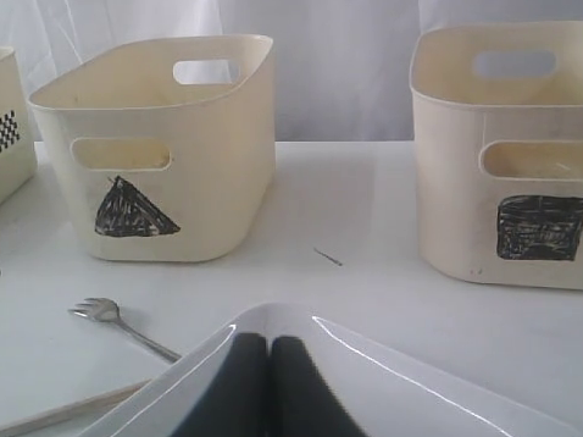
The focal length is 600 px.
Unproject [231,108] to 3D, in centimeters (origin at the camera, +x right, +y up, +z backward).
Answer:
(-4.9, 9.0, -48.9)

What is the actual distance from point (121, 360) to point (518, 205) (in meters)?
0.306

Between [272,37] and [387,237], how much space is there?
1.145 ft

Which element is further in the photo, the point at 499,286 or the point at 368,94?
the point at 368,94

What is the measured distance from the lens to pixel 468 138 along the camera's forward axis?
41.7 centimetres

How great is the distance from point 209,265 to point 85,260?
0.125 metres

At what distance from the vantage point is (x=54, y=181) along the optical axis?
0.749 metres

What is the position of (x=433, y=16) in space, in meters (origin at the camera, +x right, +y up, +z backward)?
(0.168, 0.240, -0.723)

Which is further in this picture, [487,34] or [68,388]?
[487,34]

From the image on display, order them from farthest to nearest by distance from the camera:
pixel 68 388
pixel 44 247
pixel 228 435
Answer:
pixel 44 247, pixel 68 388, pixel 228 435

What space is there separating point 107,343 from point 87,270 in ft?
0.399

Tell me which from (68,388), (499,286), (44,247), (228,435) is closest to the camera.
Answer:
(228,435)

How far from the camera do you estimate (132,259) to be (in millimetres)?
553

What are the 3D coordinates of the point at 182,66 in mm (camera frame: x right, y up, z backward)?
(-136, 189, -742)

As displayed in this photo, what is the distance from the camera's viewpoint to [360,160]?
0.724 m

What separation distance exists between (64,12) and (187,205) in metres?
0.478

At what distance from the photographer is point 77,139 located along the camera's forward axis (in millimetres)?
478

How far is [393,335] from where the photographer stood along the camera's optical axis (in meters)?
0.441

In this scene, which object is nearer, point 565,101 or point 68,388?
point 68,388

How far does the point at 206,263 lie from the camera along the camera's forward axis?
1.795 ft

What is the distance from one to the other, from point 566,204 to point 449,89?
23.0 cm

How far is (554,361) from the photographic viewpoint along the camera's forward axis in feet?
1.337

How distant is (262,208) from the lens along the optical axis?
0.633 metres
